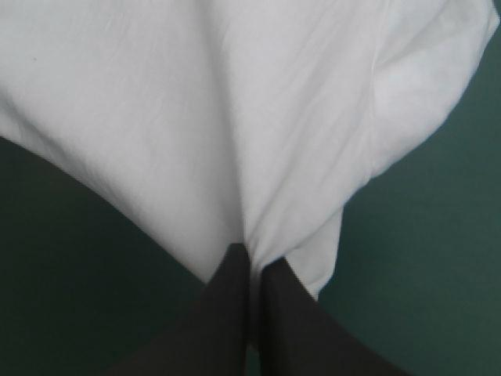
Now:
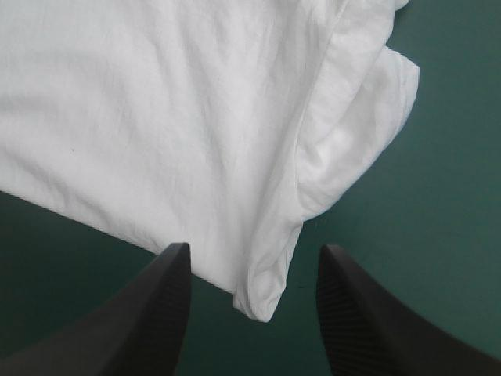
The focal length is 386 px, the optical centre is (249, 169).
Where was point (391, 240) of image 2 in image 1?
out of view
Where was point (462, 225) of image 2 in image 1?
out of view
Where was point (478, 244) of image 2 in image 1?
out of view
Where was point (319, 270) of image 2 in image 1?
on the gripper
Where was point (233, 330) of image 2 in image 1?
out of view
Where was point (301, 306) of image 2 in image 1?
out of view
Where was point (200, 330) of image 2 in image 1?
out of view
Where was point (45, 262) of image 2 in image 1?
out of view
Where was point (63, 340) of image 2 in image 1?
on the gripper
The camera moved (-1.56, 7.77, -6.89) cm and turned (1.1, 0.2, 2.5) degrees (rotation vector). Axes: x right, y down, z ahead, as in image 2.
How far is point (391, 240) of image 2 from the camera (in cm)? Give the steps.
Same point in image 1: out of view, so can't triangulate
Estimated depth: about 27.0 cm
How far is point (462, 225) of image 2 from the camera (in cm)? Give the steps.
Same point in image 1: out of view, so can't triangulate
Estimated depth: about 26.4 cm
